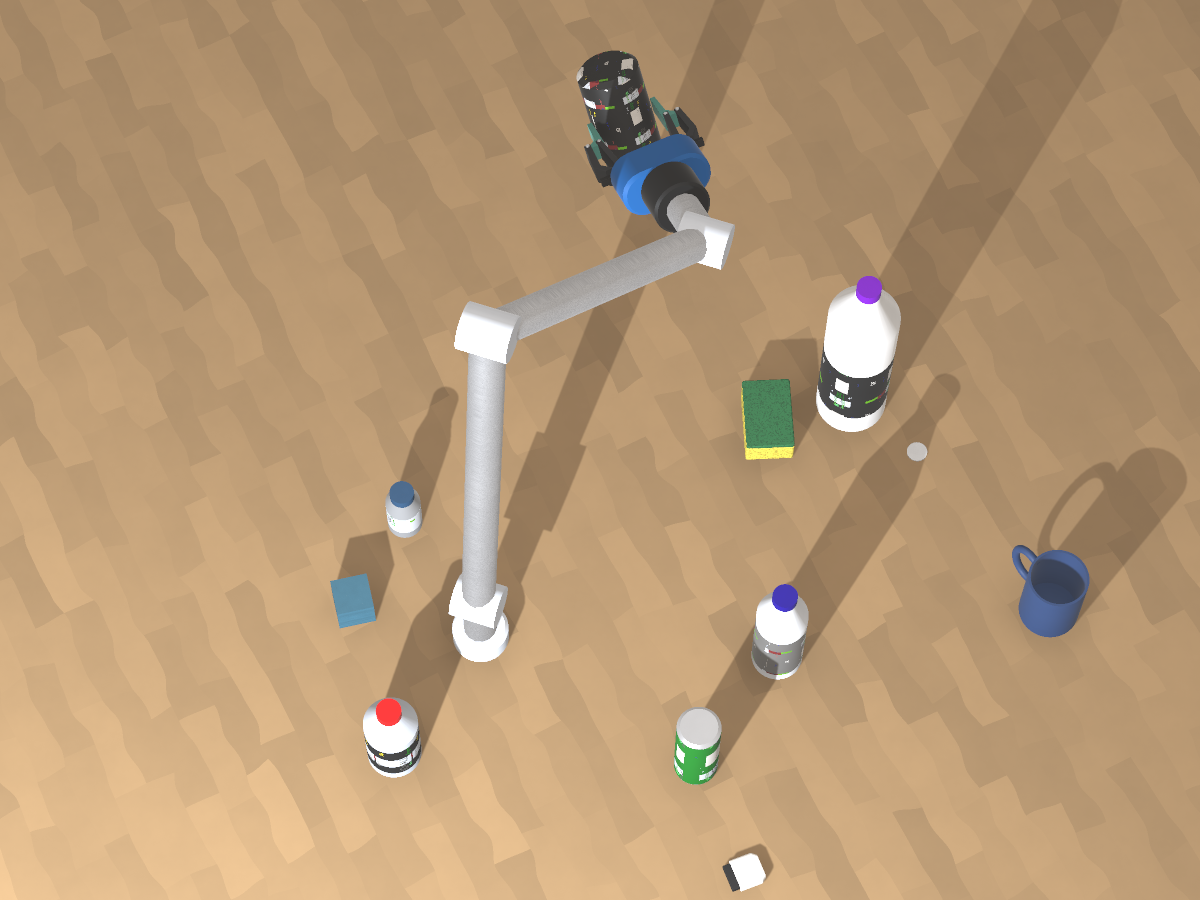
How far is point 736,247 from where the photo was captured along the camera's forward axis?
4.415 metres

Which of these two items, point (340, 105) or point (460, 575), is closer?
point (460, 575)

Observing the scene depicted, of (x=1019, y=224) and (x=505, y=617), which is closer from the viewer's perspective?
(x=505, y=617)

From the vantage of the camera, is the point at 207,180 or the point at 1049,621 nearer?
the point at 1049,621

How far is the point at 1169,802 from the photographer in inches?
161.48

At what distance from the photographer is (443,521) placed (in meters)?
4.251

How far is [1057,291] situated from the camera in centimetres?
439.0

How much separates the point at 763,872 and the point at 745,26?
1.179m

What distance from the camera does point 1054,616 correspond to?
13.545 ft

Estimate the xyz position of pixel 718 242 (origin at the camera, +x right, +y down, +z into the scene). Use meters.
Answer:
(0.132, -0.231, 3.808)

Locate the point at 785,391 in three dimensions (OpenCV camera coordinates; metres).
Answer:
(0.233, -0.073, 4.285)

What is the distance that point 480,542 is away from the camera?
392.6 cm

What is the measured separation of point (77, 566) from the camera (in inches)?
166.28

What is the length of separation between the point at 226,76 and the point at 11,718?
92.9 cm

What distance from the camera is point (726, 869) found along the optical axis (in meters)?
4.053

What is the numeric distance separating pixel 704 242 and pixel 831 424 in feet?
1.849

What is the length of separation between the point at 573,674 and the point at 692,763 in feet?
0.706

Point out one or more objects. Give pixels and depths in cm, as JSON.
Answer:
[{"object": "bottle", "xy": [392, 737], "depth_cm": 401.2}, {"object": "sponge", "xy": [767, 419], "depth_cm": 426.8}]
